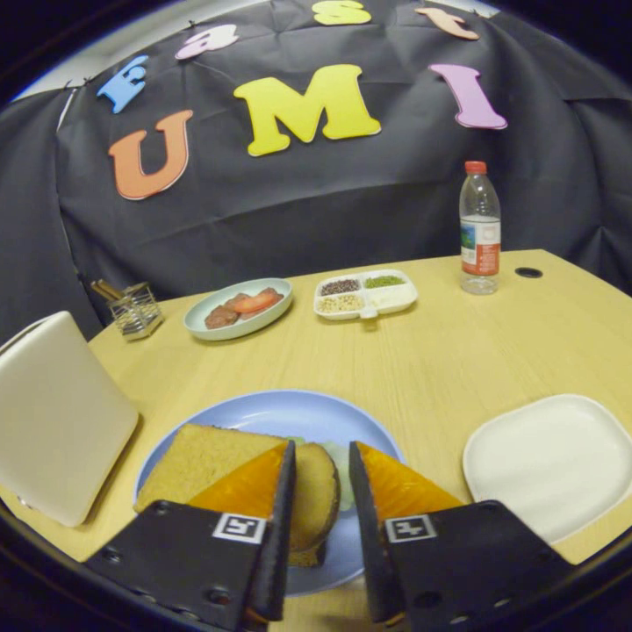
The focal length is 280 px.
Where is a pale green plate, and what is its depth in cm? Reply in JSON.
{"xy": [239, 309], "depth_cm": 47.4}
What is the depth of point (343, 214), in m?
0.69
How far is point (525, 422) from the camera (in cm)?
17.7
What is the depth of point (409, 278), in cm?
52.2
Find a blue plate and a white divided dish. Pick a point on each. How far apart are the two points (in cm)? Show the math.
Blue plate: pixel (292, 414), depth ≈ 22.7 cm
White divided dish: pixel (366, 295), depth ≈ 44.5 cm
Gap across the image ≈ 16.3 cm
Depth gap = 44.5 - 22.7 = 21.8 cm
Distance = √(gap across the image² + depth gap²) = √(16.3² + 21.8²) = 27.2 cm
